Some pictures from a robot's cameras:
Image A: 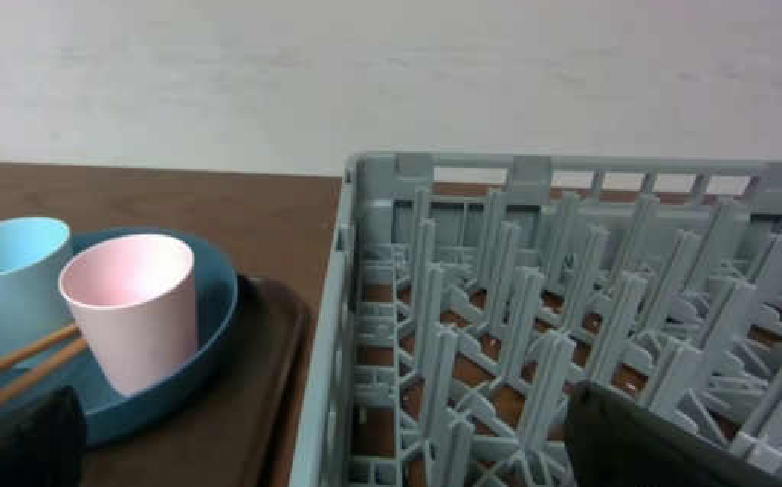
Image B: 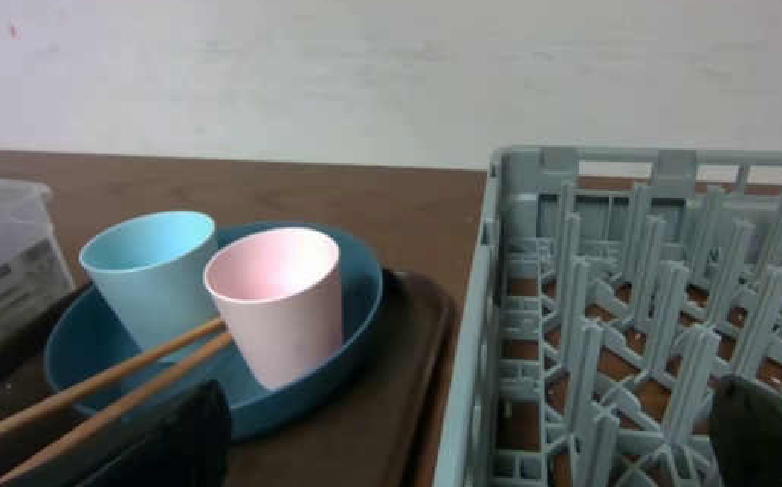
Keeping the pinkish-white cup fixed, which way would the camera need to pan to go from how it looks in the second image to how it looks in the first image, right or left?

right

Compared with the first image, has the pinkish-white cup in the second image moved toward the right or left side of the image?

right

